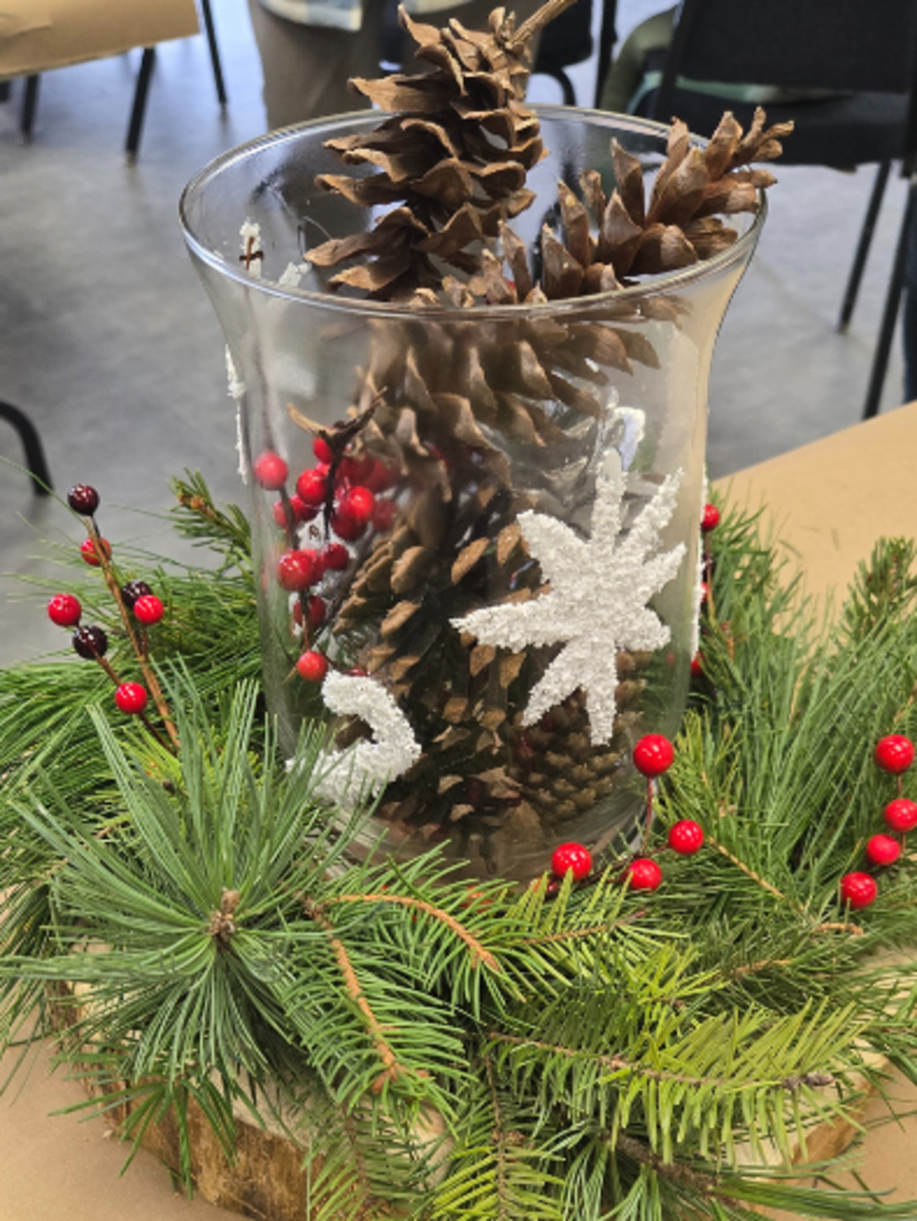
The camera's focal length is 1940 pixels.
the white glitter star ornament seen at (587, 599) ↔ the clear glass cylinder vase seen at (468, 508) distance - 4.0 cm
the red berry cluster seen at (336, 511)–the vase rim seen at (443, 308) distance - 7.4 cm
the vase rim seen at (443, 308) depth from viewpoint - 43.8 cm
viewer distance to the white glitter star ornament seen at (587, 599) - 49.1 cm
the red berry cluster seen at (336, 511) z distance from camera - 49.2 cm
